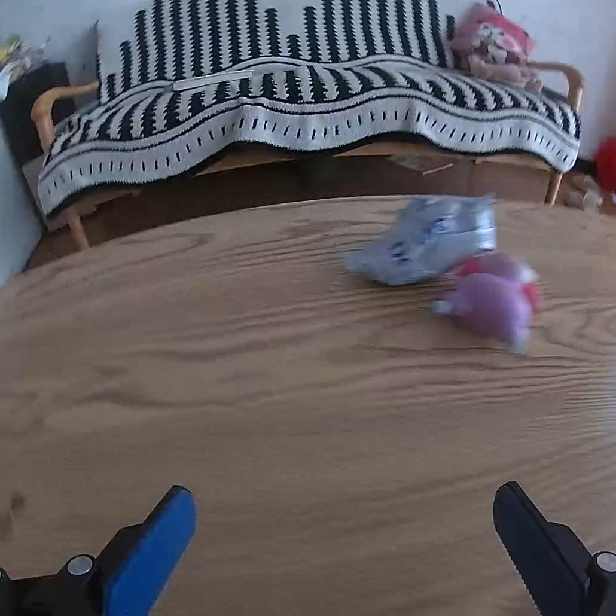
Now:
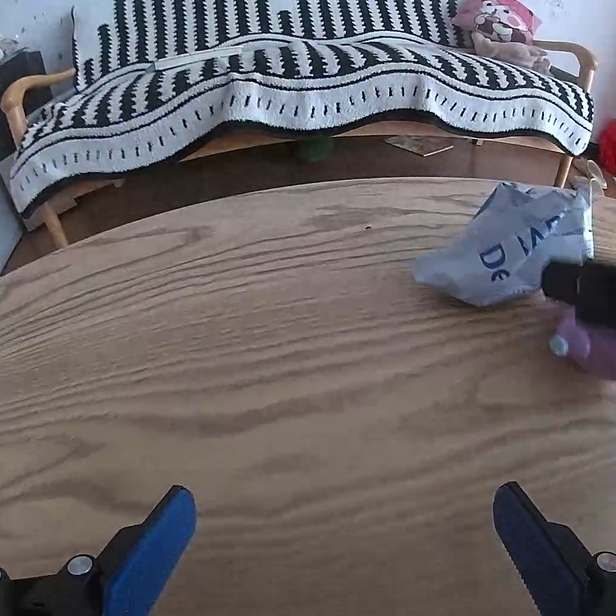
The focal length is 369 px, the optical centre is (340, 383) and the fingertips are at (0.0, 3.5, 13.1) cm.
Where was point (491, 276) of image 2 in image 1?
[397, 263]
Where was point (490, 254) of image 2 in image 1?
[395, 248]
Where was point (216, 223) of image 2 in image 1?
[218, 232]
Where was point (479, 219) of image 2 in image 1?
[395, 223]
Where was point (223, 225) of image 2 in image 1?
[223, 233]
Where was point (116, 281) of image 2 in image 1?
[128, 280]
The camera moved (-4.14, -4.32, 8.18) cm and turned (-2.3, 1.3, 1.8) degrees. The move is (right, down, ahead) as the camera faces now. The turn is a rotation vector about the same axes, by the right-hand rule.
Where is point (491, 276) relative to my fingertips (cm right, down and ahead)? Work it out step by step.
In image 1: (397, 263)
Lens distortion: too large to triangulate
Depth by eye ≈ 16.2 cm
Right of the camera ≈ 7.3 cm
Down from the camera ≈ -5.1 cm
From the fingertips = (right, down, depth) - fingertips = (7.3, -5.1, 16.2) - (0.0, 3.5, 13.1) = (7.3, -8.6, 3.1) cm
Between the fingers? no
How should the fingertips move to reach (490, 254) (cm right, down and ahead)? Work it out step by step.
In image 1: (395, 248)
Lens distortion: too large to triangulate
Depth by eye ≈ 15.9 cm
Right of the camera ≈ 7.2 cm
Down from the camera ≈ -6.2 cm
From the fingertips = (right, down, depth) - fingertips = (7.2, -6.2, 15.9) - (0.0, 3.5, 13.1) = (7.2, -9.7, 2.8) cm
Between the fingers? no
